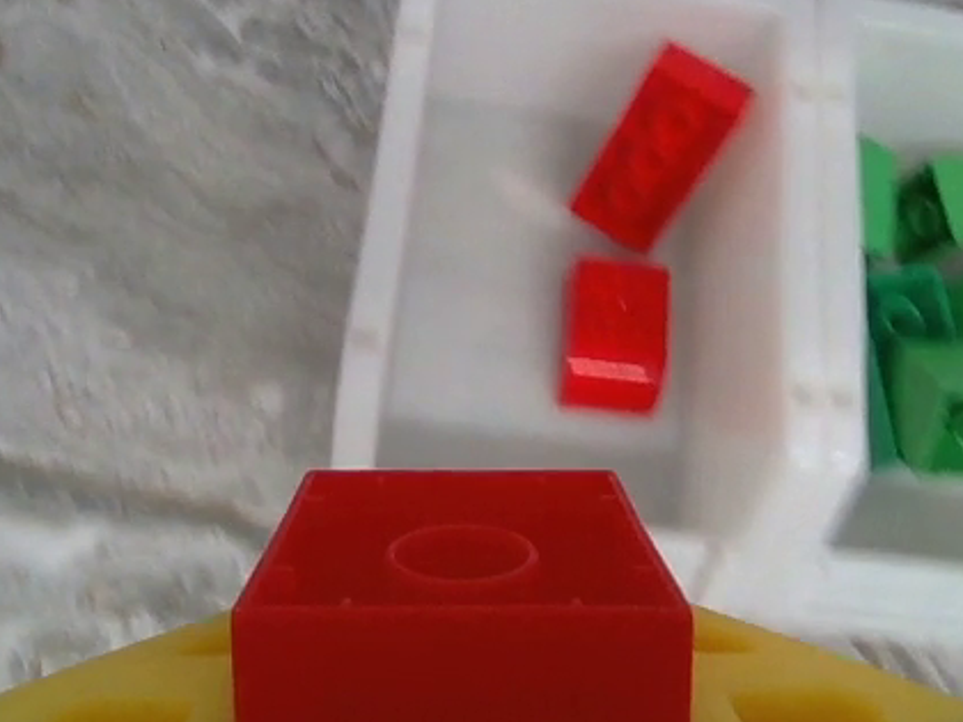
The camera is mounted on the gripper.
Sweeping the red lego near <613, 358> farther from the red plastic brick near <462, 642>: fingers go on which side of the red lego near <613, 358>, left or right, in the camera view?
left
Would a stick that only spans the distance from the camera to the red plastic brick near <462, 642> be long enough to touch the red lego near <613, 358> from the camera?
no
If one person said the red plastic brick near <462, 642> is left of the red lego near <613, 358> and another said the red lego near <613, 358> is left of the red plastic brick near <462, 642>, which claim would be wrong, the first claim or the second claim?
the second claim
